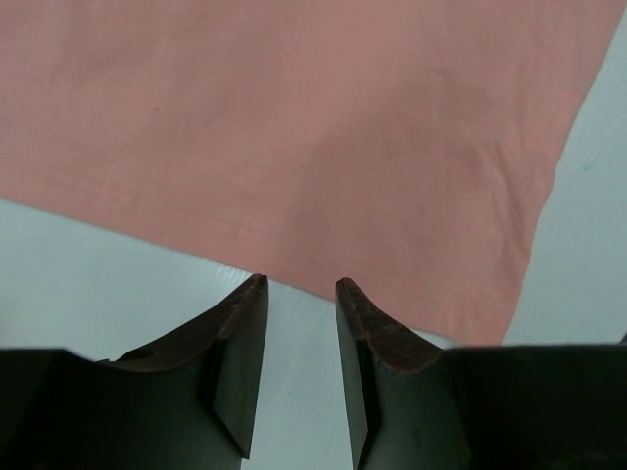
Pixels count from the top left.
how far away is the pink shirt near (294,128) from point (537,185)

Best guess: 0.137 m.

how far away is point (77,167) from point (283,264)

Best guess: 0.129 m.

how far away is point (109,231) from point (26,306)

Best guess: 0.073 m.

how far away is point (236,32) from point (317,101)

Best guess: 0.055 m.

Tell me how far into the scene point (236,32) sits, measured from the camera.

Point (236,32) sits about 0.201 m away.

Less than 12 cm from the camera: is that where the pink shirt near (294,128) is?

no

